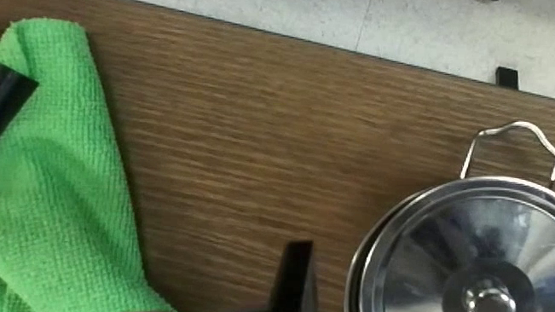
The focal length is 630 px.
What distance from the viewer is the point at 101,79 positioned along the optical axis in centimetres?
28.8

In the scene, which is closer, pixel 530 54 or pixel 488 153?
pixel 488 153

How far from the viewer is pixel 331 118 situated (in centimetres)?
26.9

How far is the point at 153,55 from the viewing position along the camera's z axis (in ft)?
0.93

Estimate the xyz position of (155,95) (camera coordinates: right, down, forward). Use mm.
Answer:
(-51, -26, 284)

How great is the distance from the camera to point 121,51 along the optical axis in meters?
0.29

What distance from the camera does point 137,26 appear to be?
28.4cm

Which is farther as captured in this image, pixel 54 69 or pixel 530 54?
pixel 530 54

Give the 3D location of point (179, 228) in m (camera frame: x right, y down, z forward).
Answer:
(-0.042, 0.032, 0.285)

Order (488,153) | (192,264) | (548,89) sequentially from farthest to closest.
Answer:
(548,89)
(192,264)
(488,153)

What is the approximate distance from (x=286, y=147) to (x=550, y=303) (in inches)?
5.12

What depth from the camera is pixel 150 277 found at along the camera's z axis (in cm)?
28.9

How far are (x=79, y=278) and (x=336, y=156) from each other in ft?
0.37

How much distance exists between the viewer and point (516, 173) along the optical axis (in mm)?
256

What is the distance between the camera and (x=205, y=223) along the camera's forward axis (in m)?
0.28

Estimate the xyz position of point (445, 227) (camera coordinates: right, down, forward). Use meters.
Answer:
(0.069, 0.029, 0.252)

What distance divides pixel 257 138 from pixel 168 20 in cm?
6.2

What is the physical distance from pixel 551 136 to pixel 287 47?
11.8 centimetres

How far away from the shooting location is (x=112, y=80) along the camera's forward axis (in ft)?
0.94

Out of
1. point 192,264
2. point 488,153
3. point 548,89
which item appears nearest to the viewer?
point 488,153

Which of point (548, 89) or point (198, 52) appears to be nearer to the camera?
point (198, 52)

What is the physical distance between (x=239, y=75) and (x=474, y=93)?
100 millimetres

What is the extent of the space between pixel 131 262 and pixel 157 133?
5.6 cm
